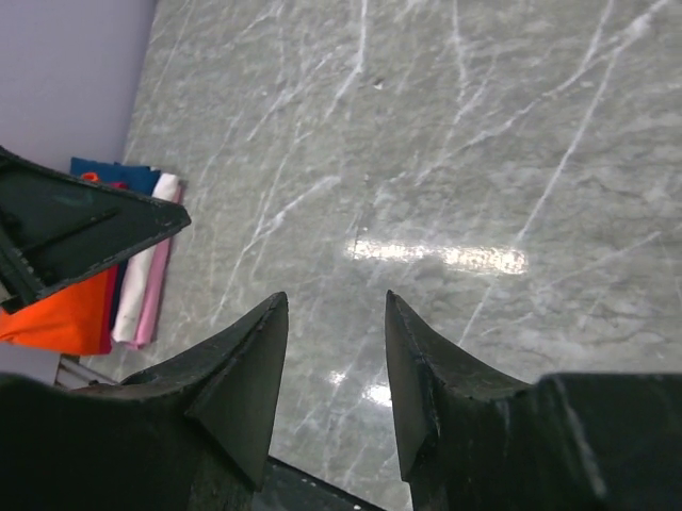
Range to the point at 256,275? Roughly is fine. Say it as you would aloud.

Twenty inches

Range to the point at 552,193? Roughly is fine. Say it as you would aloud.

Thirteen inches

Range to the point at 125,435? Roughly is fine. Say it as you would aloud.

Two inches

